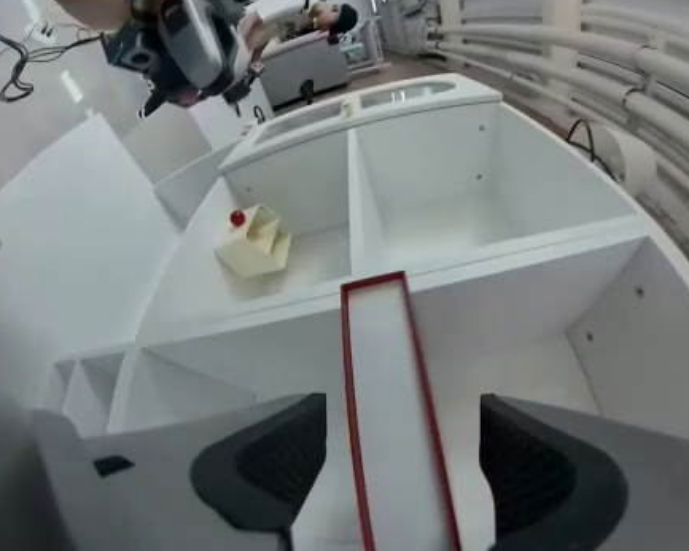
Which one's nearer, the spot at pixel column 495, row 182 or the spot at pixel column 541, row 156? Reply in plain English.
In the comparison between the spot at pixel column 495, row 182 and the spot at pixel column 541, row 156, the closer to the camera is the spot at pixel column 541, row 156.
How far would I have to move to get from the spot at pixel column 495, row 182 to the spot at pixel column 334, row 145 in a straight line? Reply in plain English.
The real-world distance between the spot at pixel column 495, row 182 and the spot at pixel column 334, row 145 is approximately 39 centimetres.
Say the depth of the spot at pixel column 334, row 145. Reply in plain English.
In this image, the depth of the spot at pixel column 334, row 145 is roughly 48 centimetres.
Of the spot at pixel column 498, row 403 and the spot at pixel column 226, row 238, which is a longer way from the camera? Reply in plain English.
Measured from the camera, the farther of the spot at pixel column 498, row 403 and the spot at pixel column 226, row 238 is the spot at pixel column 226, row 238.
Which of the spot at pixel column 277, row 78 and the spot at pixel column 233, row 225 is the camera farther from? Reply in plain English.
Measured from the camera, the farther of the spot at pixel column 277, row 78 and the spot at pixel column 233, row 225 is the spot at pixel column 277, row 78.
